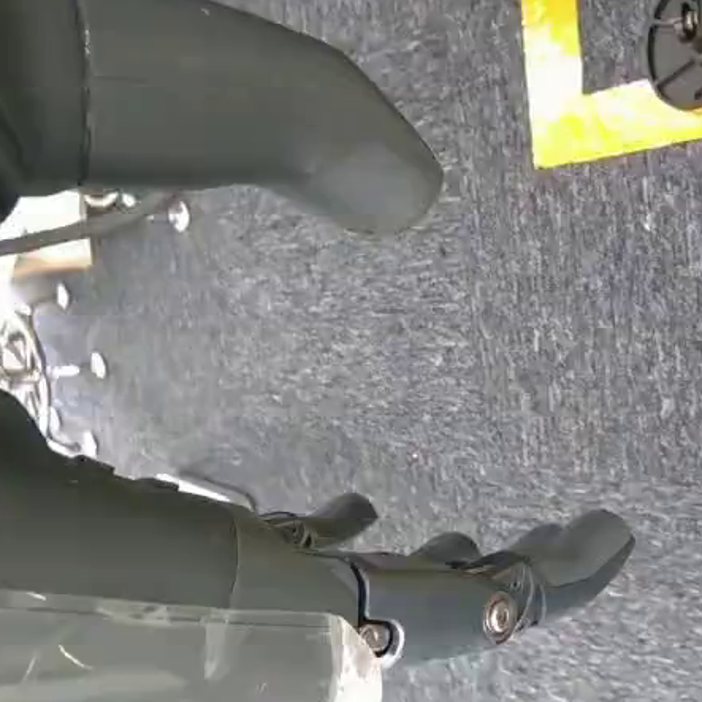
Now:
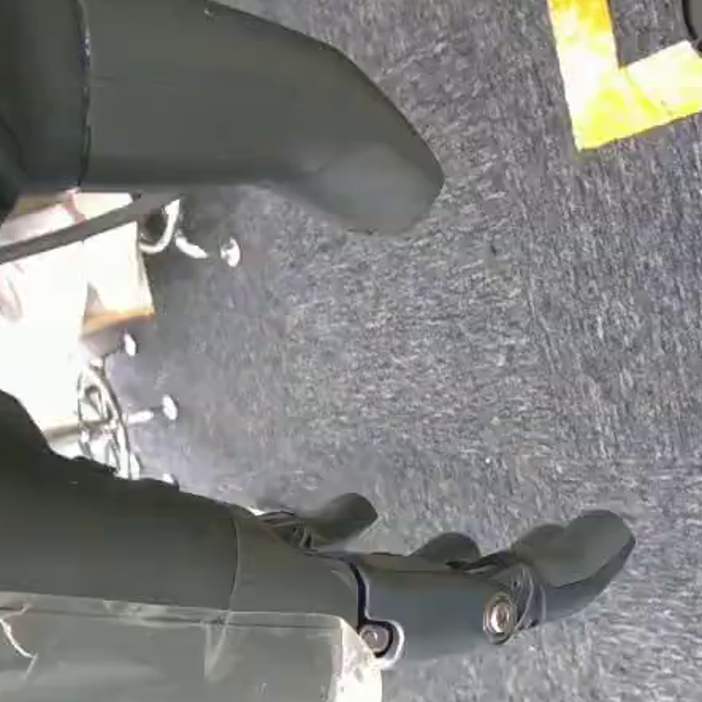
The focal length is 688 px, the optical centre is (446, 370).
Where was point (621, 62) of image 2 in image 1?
[586, 89]
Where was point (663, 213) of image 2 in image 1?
[607, 239]
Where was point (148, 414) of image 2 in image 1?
[74, 369]
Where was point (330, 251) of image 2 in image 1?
[281, 229]
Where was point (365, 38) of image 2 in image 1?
[340, 22]
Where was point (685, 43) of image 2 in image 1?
[646, 82]
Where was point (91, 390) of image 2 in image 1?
[15, 338]
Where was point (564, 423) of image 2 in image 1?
[492, 428]
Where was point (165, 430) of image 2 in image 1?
[91, 387]
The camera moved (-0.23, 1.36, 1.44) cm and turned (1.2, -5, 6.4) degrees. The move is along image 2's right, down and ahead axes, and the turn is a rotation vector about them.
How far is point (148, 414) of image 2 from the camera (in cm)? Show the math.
Match in image 1: (74, 369)
Lens distortion: small
Corrected for the turn = (74, 369) rotated by (-1.2, 5, -6.4) degrees = (151, 420)
Parallax in y = 420 − 414 = 6 px, too small to triangulate
Depth by eye ≈ 138.5 cm
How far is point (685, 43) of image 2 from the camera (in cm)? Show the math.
Match in image 1: (646, 82)
Lens distortion: small
Corrected for the turn = (646, 82) rotated by (-1.2, 5, -6.4) degrees = (677, 67)
Parallax in y = 67 − 43 = 24 px
Pixels from centre = 67 − 370 = -303 px
Depth = (focal length × move down − pixels from centre × move ahead) ÷ parallax = (688 × 1.36 − (-303) × 1.44) ÷ 24 = (935.68 − (-436.32)) ÷ 24 = 1372 ÷ 24 = 57.2 cm
